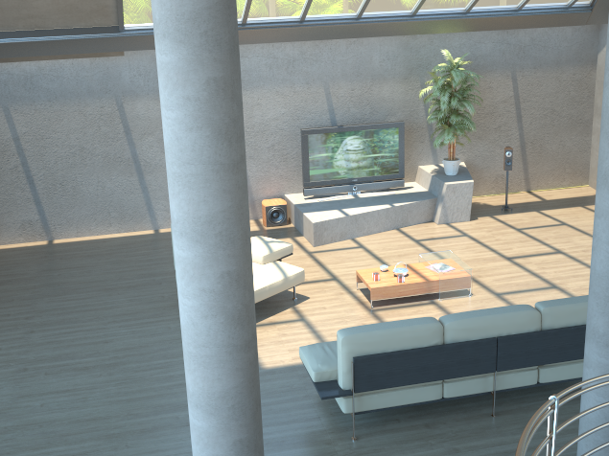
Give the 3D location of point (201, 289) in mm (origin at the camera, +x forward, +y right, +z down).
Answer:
(4089, -492, 297)

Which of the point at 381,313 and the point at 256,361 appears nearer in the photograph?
the point at 256,361

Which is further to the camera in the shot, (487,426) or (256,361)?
(487,426)

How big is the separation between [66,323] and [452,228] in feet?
18.4

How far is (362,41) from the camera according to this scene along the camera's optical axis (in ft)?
41.3

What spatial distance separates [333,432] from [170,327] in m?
2.85

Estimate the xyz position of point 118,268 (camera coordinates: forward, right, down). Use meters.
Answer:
(11.15, -2.43, 0.53)

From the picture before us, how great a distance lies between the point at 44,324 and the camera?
31.2ft

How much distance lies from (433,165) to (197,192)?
981 centimetres

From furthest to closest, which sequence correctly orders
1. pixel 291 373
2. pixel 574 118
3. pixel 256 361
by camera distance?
pixel 574 118
pixel 291 373
pixel 256 361

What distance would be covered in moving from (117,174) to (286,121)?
2587 mm

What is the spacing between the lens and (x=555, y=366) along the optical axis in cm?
733

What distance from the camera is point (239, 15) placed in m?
10.7

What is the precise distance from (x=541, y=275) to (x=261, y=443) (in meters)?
6.64

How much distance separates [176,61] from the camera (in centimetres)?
377

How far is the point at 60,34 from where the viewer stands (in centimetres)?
1046

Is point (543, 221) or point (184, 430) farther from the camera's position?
point (543, 221)

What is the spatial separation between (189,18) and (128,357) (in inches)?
218

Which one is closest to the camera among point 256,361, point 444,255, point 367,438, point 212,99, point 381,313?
point 212,99

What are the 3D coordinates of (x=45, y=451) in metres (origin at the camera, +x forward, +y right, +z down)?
(7.00, -2.13, 1.84)

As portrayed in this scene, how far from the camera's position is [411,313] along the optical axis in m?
9.39

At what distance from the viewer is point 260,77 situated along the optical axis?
12.4 meters

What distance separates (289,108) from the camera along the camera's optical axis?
1263 cm
